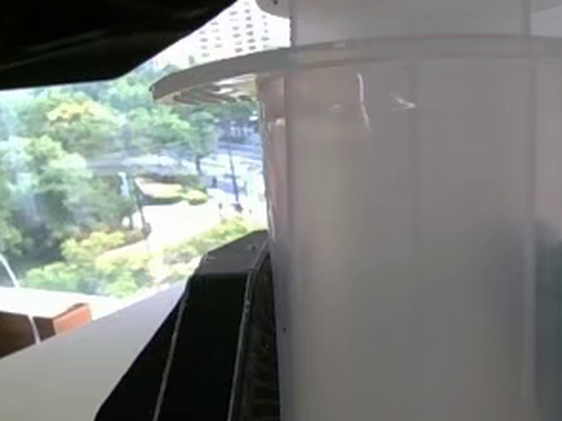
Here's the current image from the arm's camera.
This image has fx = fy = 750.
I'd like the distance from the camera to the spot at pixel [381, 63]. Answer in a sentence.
In this image, the depth of the spot at pixel [381, 63] is roughly 7.4 cm.
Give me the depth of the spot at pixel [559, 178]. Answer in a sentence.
Seen from the camera, the spot at pixel [559, 178] lies at a depth of 7.9 cm.
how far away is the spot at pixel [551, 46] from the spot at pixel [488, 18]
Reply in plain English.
Straight-line distance, the spot at pixel [488, 18] to the spot at pixel [551, 46]: 0.7 cm.
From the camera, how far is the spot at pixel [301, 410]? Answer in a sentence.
The depth at the spot at pixel [301, 410] is 8.4 cm.
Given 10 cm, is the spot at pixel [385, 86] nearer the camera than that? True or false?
True
